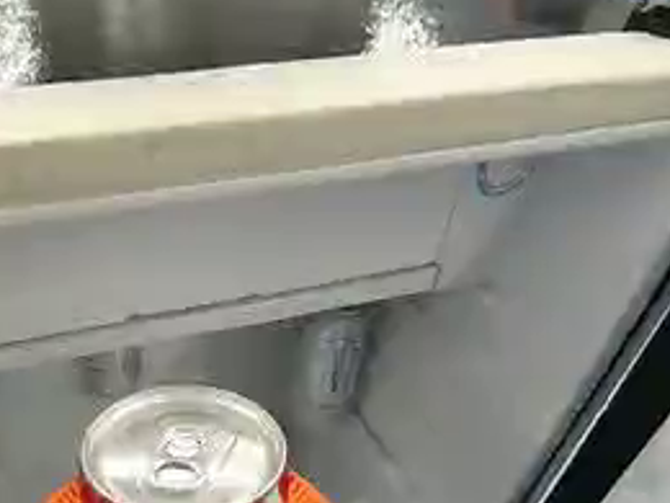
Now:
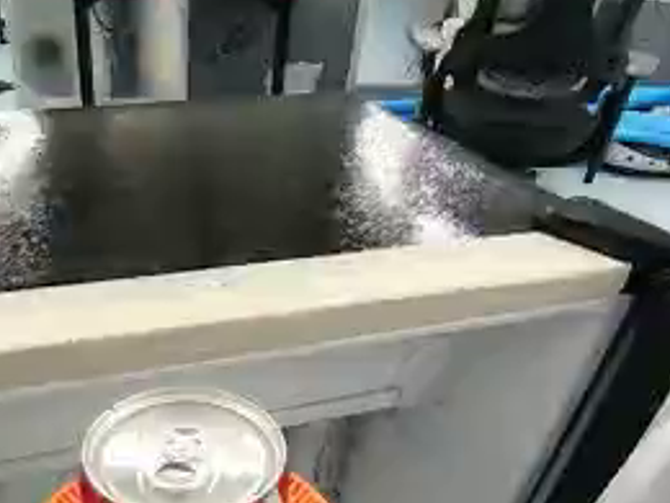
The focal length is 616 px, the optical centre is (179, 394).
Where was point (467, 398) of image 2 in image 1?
[521, 276]
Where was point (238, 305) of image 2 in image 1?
[250, 102]
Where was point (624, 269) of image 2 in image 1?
out of view
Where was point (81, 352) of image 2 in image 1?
[35, 160]
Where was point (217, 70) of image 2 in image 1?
out of view
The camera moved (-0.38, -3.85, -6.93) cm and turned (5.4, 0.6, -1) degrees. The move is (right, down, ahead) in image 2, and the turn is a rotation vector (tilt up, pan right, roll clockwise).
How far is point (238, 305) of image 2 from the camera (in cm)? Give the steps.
Match in image 1: (250, 102)
Lens distortion: small
Corrected for the turn = (250, 102) rotated by (-5.4, -0.6, 1) degrees = (245, 172)
Shift in y = 172 − 305 = -133 px
Pixels from centre = 172 − 394 = -222 px
Depth = (focal length × move down − pixels from centre × move ahead) / shift = (616 × (-3.85) − (-222) × (-6.93)) / (-133) = (-2371.6 − 1538.46) / (-133) = -3910.06 / (-133) = 29.4 cm
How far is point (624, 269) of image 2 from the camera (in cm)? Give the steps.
Match in image 1: out of view, so can't triangulate
Depth by eye ≈ 33.2 cm
